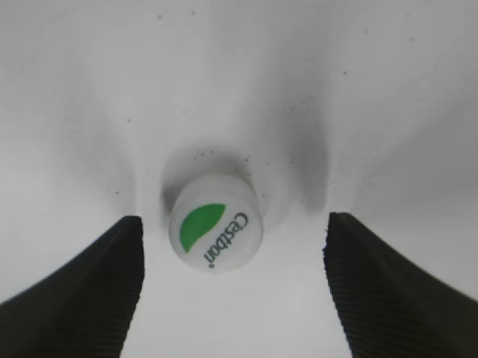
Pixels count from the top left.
Tell the distance of the fingers tips to the white cap seen at (216, 219).

The gap from the gripper tips to the white cap seen at (216, 219) is around 1.2 cm.

